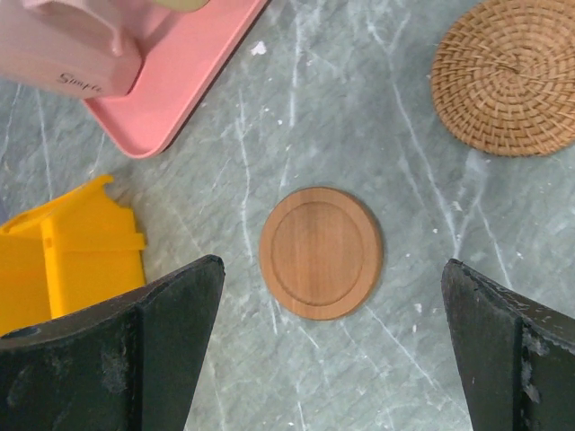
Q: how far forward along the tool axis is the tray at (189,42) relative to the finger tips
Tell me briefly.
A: Estimated 23.0 centimeters.
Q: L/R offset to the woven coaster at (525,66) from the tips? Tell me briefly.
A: Looks like 10.7 centimeters to the right.
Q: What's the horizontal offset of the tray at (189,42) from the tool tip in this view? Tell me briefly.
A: It comes to 12.5 centimeters to the left.
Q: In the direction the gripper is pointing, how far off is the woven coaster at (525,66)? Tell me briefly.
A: 12.5 centimeters or so.
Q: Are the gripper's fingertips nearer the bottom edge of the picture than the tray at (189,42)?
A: Yes.
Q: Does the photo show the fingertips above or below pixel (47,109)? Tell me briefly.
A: The fingertips appear below pixel (47,109) in the photo.
